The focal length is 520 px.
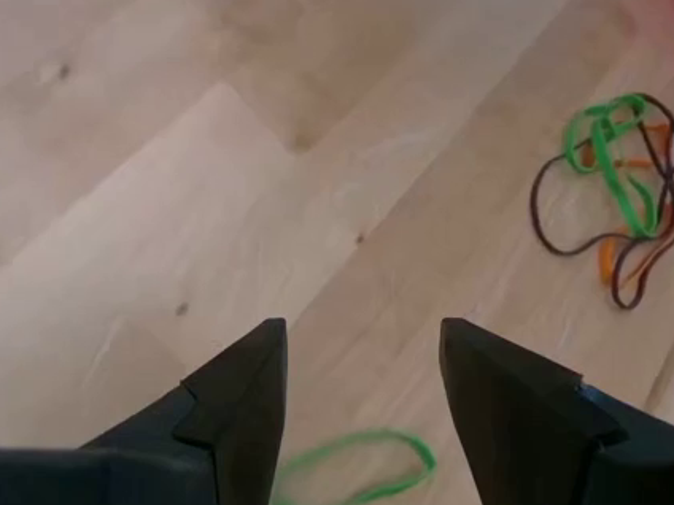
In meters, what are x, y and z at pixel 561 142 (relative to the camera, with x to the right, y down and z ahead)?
(0.128, -0.063, 0.299)

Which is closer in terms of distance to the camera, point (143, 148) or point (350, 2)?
point (143, 148)

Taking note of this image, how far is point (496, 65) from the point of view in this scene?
0.288 meters

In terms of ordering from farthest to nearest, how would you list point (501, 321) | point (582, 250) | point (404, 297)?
point (582, 250) > point (501, 321) > point (404, 297)

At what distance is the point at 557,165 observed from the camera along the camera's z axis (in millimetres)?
295

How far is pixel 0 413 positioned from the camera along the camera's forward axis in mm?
169

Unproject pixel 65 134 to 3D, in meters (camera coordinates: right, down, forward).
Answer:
(-0.103, -0.045, 0.191)

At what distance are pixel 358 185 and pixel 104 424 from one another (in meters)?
0.145

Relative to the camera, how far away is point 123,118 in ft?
0.658

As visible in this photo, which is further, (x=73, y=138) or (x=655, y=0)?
(x=655, y=0)

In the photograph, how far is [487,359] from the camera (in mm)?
86

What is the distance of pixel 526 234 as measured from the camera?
279 mm

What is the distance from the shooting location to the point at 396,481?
0.226 meters

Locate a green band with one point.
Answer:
[353,469]

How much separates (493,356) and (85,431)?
0.511 feet

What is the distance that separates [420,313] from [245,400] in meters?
0.182

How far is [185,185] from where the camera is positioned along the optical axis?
0.207m

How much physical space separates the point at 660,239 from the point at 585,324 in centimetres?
8.6
